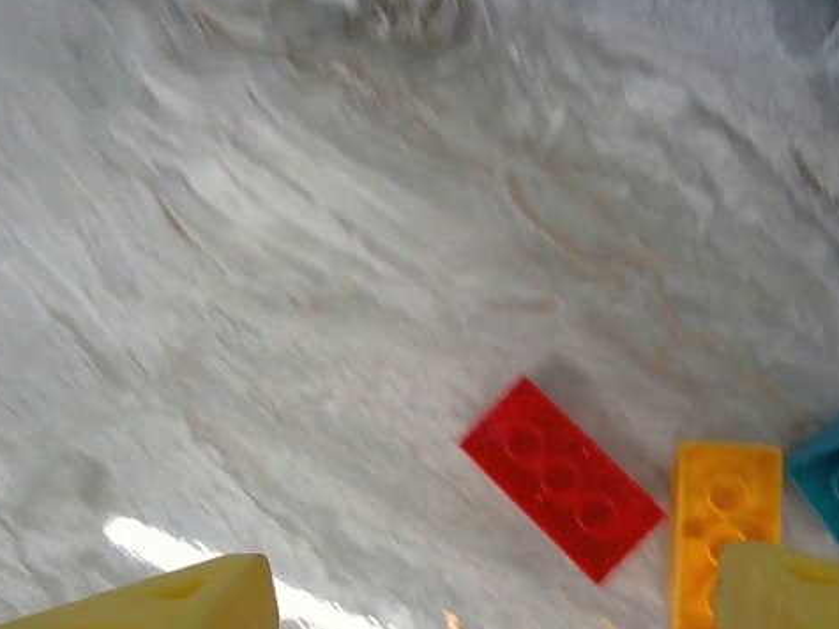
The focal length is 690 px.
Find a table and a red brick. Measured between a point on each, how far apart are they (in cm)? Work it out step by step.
Table: pixel (272, 248), depth: about 25.9 cm
Red brick: pixel (560, 477), depth: about 22.2 cm
Offset across the image: about 13.0 cm
Depth offset = 25.9 - 22.2 = 3.7 cm
Total distance = sqrt(offset across the image^2 + depth offset^2) = sqrt(13.0^2 + 3.7^2) = 13.5 cm
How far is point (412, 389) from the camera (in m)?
0.249
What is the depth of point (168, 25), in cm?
27.4
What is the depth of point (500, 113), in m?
0.259
